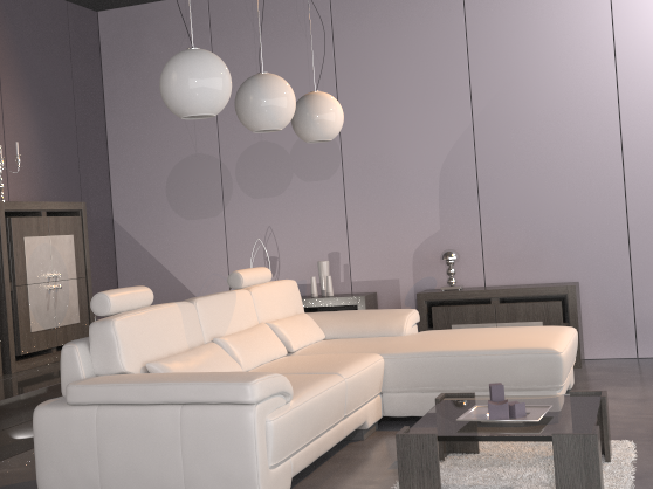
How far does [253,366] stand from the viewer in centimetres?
500

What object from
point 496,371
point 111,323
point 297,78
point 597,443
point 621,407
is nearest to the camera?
point 597,443

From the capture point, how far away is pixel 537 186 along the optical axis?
7514 millimetres

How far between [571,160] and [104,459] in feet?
15.2

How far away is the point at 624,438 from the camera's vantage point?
191 inches

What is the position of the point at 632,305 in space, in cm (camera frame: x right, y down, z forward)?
(211, 42, 736)

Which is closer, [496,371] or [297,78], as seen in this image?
[496,371]

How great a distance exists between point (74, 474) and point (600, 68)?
4.97m

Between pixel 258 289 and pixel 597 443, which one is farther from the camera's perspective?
pixel 258 289

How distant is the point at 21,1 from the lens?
24.3 feet

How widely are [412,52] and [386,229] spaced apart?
133 centimetres

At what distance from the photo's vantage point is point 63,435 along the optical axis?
3.88 metres

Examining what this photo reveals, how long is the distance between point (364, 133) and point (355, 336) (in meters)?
2.26

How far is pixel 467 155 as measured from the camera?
25.1ft

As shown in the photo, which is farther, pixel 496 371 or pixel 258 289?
pixel 258 289

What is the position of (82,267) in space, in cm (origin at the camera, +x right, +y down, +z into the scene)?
(-172, 16, 719)

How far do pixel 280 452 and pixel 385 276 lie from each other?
4095mm

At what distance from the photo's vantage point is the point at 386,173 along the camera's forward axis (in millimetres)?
7824

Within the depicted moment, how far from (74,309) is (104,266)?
4.31 feet

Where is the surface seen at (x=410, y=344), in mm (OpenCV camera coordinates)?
(436, 525, 5501)

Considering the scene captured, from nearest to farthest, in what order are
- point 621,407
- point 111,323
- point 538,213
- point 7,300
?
point 111,323
point 621,407
point 7,300
point 538,213

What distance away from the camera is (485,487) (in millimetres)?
4053

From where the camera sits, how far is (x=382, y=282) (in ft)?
25.8
